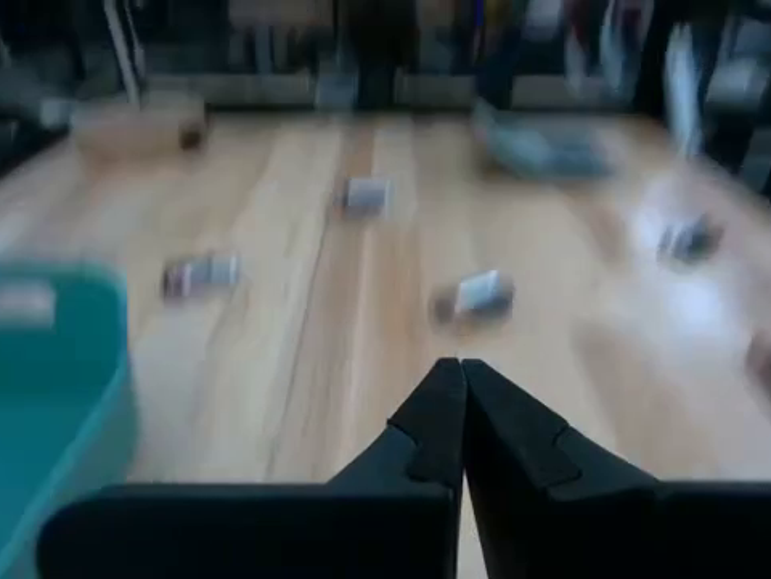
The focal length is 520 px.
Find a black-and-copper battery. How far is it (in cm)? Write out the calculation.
Pixel: (204, 274)
Opposite edges: (163, 280), (239, 272)
Size in pixels = √((239 − 163)² + (280 − 272)²) = 76 px
Real size ≈ 5.0 cm
Distance = focal length × real size ÷ size in pixels = 520 × 5.0 ÷ 76 = 34.2 cm
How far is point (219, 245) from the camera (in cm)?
41.2
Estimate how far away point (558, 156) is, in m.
0.53
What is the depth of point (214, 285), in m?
0.35
